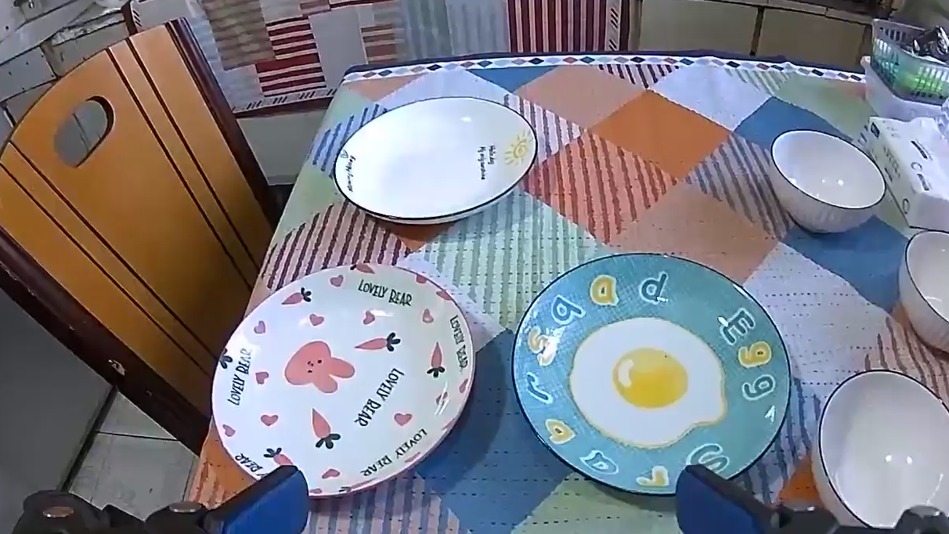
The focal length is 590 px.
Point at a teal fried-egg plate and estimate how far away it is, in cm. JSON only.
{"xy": [651, 374], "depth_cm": 41.2}
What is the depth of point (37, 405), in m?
1.12
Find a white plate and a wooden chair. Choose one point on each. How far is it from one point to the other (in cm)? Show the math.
White plate: at (436, 169), depth ~ 58.5 cm
Wooden chair: at (88, 228), depth ~ 50.7 cm
Gap across the image ~ 37.4 cm
Depth gap = 58.5 - 50.7 = 7.8 cm
Total distance = sqrt(gap across the image**2 + depth gap**2) = sqrt(37.4**2 + 7.8**2) = 38.2 cm
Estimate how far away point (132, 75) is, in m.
0.55
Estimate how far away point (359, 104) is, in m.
0.69
